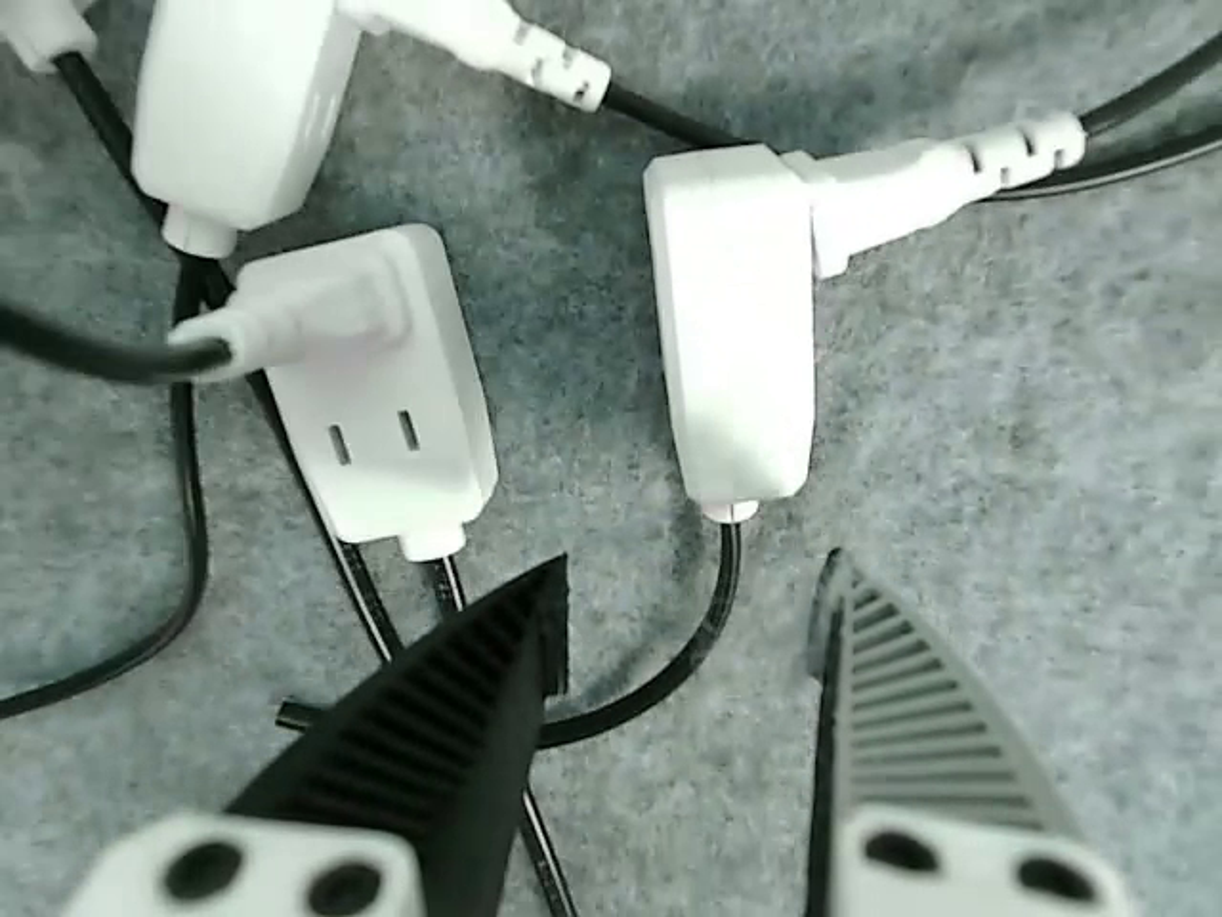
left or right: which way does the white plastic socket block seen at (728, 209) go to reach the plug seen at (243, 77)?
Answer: Left
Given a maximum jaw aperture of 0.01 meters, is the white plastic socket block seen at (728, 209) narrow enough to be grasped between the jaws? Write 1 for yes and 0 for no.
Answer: 0
